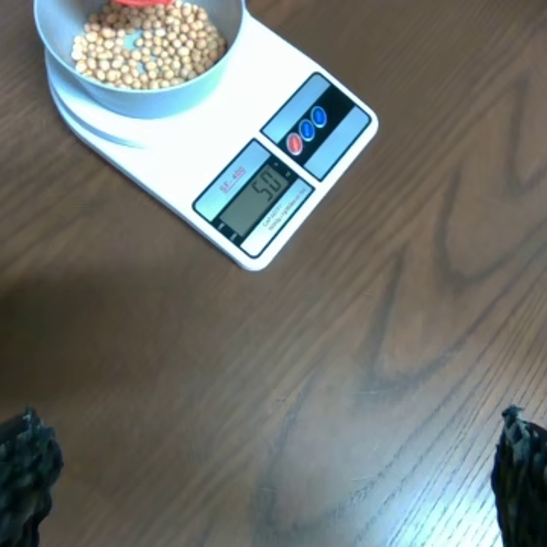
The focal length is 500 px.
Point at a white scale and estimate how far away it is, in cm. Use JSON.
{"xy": [210, 158], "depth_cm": 33.1}
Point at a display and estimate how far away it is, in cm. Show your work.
Location: (248, 207)
Edges: (231, 227), (279, 171)
Span in the image = √((279 - 231)² + (227 - 171)²) = 74 px
True span ≈ 5.2 cm
Distance = focal length × true span / span in the image = 500 × 5.2 / 74 = 35.1 cm
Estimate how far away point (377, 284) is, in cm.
34.5
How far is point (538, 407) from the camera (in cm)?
33.5
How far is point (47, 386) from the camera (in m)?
0.301
